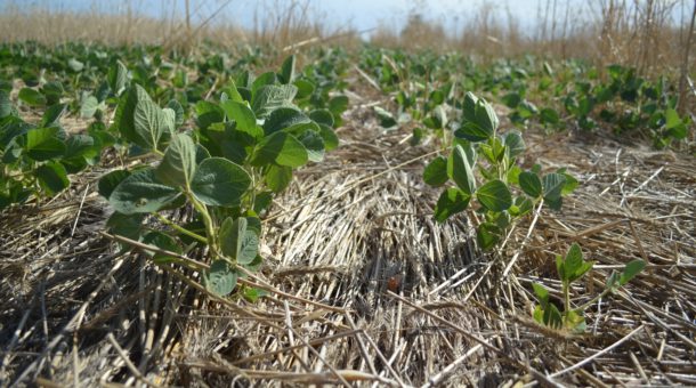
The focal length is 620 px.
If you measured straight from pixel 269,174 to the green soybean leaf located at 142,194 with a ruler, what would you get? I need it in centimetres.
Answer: Roughly 21.2 cm
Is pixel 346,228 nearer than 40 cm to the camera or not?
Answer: No
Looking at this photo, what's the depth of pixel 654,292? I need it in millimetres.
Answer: Roughly 804 mm
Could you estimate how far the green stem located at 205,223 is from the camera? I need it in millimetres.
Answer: Roughly 680 mm
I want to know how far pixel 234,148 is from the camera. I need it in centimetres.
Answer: Roughly 71.8 cm
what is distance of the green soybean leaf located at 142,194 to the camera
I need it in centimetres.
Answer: Roughly 62.7 cm
